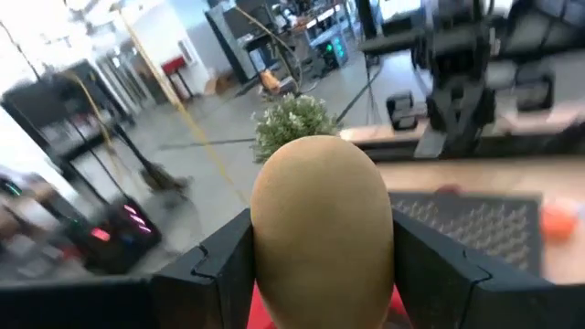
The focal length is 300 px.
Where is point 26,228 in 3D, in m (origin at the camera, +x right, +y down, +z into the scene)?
(-2.608, 0.590, 2.848)

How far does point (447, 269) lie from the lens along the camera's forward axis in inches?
2.68

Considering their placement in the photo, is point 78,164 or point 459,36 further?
point 78,164

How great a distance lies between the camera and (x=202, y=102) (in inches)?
227.50

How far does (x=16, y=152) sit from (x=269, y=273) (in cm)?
385.2

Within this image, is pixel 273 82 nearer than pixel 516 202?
No

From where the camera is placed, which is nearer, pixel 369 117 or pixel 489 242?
pixel 489 242

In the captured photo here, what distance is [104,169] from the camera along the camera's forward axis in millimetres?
3244

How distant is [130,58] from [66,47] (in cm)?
113.3

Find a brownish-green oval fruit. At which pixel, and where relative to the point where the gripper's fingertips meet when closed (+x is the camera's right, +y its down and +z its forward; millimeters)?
[322, 233], offset (-2, 0, -25)

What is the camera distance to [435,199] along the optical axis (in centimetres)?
31.4

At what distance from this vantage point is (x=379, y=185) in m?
0.092

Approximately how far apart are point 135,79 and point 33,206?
314.0 cm

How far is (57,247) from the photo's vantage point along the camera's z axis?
9.185 feet

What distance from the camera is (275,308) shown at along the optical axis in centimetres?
9.0

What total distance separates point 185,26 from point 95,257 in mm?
4258

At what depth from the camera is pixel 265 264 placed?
88mm

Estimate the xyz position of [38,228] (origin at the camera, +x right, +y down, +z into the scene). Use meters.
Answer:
(-2.517, 0.605, 2.876)
